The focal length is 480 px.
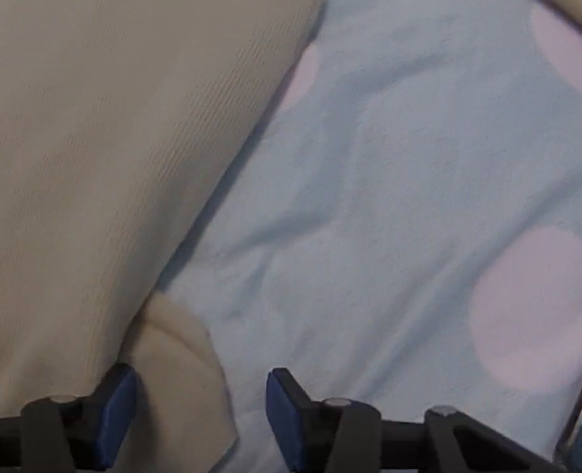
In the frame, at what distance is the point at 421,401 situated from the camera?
5.93 inches

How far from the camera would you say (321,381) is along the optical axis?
0.489 feet

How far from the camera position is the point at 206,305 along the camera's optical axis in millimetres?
153

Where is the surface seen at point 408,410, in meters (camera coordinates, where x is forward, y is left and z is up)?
(0.150, -0.040, -0.056)

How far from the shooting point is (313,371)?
0.150m

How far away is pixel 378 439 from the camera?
3.17 inches

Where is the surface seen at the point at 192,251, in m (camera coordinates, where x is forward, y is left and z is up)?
(0.157, 0.032, -0.005)

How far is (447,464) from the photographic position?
0.071 m

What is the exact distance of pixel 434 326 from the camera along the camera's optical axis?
6.11 inches

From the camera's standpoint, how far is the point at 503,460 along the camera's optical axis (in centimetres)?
7.5

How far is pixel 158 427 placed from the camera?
0.463ft
